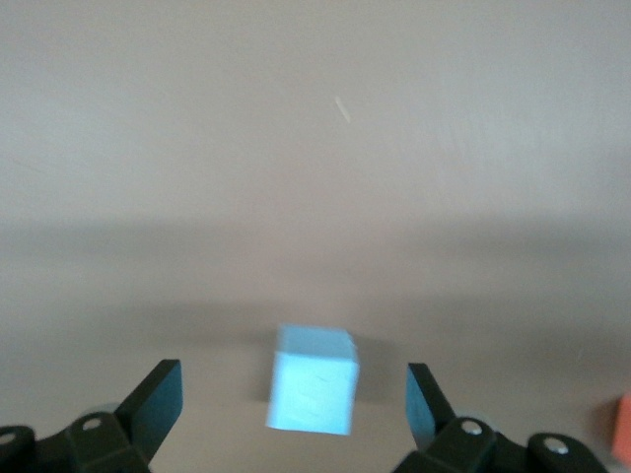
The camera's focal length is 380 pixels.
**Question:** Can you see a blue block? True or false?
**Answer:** True

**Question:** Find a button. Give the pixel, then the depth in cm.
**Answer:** There isn't a button in this view.

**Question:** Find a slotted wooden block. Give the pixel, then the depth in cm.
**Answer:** This image doesn't seem to have a slotted wooden block in it.

